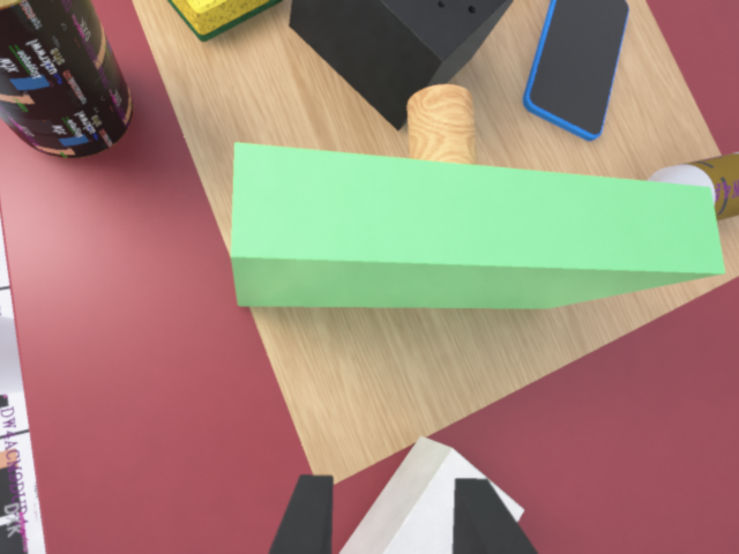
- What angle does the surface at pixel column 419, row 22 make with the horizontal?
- 0°.
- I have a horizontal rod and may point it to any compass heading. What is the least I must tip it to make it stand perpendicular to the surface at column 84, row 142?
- 0°.
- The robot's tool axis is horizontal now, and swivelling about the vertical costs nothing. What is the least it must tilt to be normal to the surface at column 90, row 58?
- 0°.
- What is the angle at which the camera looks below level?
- 72°.
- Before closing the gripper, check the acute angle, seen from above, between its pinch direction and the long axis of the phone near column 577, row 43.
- 72°.
